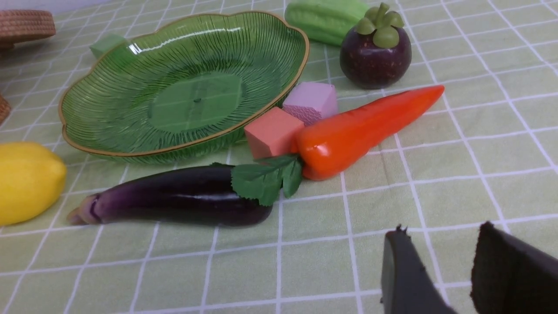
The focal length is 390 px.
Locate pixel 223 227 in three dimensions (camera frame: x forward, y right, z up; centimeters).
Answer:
(28.8, -4.6, -4.6)

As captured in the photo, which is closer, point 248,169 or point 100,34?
point 248,169

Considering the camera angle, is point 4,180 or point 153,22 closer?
point 4,180

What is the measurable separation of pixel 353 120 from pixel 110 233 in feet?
0.673

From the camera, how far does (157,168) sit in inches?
13.83

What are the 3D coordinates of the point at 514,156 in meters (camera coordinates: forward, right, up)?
(0.283, 0.162, 0.006)

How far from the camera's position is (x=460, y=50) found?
39.0 centimetres

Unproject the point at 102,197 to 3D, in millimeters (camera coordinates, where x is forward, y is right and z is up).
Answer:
(294, -137, -25)

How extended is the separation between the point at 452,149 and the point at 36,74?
0.551 m

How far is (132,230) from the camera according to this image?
0.303 m

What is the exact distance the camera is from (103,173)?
0.362 meters

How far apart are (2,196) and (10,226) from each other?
0.047m

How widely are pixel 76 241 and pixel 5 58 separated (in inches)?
19.13

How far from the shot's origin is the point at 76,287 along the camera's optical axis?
0.276m

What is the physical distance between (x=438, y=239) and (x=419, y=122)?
11.5 cm

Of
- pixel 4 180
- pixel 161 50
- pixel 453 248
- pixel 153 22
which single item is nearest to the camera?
pixel 453 248

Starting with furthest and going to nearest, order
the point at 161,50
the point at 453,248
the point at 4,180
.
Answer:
1. the point at 161,50
2. the point at 4,180
3. the point at 453,248

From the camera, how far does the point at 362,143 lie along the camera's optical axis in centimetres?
29.3

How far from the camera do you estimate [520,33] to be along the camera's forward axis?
391 millimetres

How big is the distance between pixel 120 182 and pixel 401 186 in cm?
23.8

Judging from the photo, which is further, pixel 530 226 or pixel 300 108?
pixel 300 108

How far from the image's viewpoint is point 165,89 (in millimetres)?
448

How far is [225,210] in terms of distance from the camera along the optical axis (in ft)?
0.876
